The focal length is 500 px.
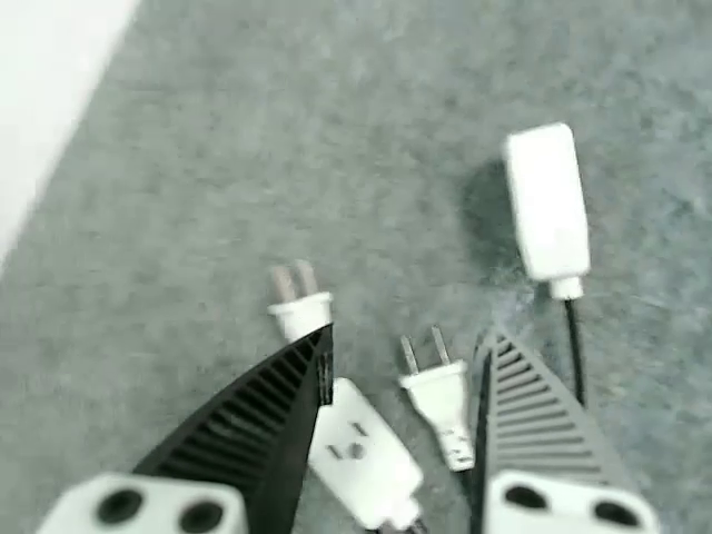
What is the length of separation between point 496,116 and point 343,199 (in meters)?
0.07

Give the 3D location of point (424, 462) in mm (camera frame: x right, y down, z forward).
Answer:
(27, 75, 195)

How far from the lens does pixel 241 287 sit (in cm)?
22.7

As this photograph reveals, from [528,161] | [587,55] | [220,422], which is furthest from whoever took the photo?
[587,55]

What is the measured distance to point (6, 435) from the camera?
274mm

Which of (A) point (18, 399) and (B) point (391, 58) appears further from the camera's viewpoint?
(A) point (18, 399)

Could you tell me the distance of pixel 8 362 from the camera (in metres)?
0.28

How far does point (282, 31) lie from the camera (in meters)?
0.23

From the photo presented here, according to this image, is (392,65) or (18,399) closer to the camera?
(392,65)

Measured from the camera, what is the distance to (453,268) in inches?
7.68

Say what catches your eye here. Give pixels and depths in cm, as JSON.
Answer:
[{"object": "outer plug", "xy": [298, 306], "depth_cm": 20.5}]

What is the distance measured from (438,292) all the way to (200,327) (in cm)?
11.2

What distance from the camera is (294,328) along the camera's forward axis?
20.7 centimetres

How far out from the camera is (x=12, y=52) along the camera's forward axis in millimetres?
226

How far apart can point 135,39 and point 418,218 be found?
0.576 ft

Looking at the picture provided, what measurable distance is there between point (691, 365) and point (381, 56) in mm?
163

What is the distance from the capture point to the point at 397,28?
20.8 centimetres

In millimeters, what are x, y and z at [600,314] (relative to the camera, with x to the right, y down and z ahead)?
(86, 16, 178)
